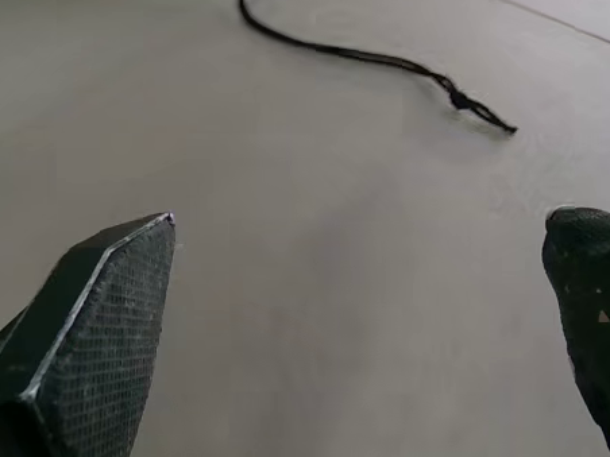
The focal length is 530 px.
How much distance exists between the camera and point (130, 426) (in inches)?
2.97

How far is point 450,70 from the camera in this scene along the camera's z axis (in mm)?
234

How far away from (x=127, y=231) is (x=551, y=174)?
17.5 cm

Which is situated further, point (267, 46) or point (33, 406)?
point (267, 46)

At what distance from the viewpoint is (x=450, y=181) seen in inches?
7.70

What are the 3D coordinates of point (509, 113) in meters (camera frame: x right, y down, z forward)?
(0.087, -0.049, 0.223)

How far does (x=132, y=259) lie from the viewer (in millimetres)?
79

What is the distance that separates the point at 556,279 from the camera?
0.097 meters

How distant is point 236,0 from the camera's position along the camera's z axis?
0.829ft

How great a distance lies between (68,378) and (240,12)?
22.1 centimetres

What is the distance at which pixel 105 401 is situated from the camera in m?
0.069

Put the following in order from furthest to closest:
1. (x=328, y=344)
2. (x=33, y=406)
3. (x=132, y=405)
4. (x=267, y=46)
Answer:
(x=267, y=46) > (x=328, y=344) > (x=132, y=405) > (x=33, y=406)

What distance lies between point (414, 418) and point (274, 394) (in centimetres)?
3.6

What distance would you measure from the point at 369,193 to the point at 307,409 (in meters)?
0.081

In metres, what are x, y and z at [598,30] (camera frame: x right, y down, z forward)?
(0.156, -0.105, 0.274)

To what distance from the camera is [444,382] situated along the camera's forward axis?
141mm

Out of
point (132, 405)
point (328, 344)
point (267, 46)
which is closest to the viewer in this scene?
point (132, 405)

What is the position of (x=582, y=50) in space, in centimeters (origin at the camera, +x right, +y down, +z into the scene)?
(14.1, -9.1, 26.3)

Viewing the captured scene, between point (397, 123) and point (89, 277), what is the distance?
164mm

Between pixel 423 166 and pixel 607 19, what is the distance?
17.4 centimetres

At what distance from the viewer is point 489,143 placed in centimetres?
21.0
